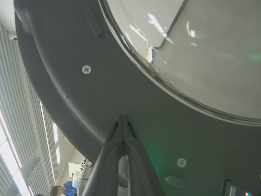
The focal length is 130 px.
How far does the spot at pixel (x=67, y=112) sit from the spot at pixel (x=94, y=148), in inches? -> I get 1.6 in.
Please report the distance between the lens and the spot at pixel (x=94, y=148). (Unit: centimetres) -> I'd estimate 11.6 cm.
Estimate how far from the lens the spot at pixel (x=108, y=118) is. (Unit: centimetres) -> Roughly 11.7 cm.
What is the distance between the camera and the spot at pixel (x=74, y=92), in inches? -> About 4.5 in from the camera.
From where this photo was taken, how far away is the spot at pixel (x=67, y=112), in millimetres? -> About 113 mm from the camera.
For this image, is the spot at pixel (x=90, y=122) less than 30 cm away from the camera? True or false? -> true
